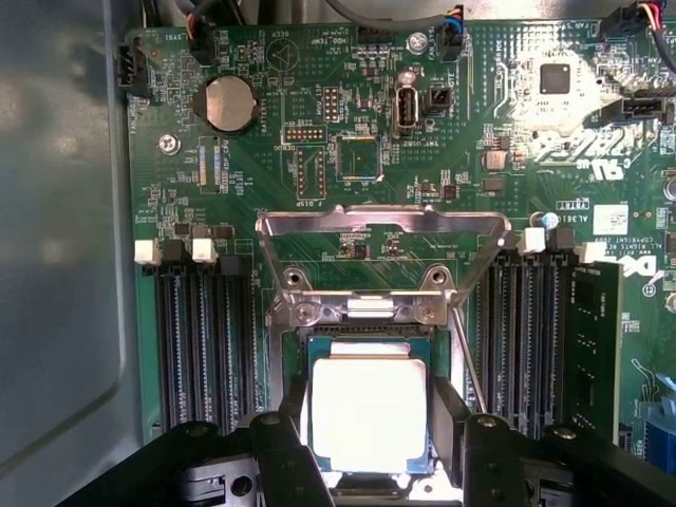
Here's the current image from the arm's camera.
Prompt: Looking at a see-through print of this image from behind, is the coin battery at <229, 105> to the left or right of the module at <590, 349>?
Response: right

Prompt: Is the x-value of the coin battery at <229, 105> larger than that of the cpu at <367, 413> in the image?
Response: no

Prompt: Looking from the camera, should the label 'the module at <590, 349> is on the right of the cpu at <367, 413>' be rejected?
Response: no

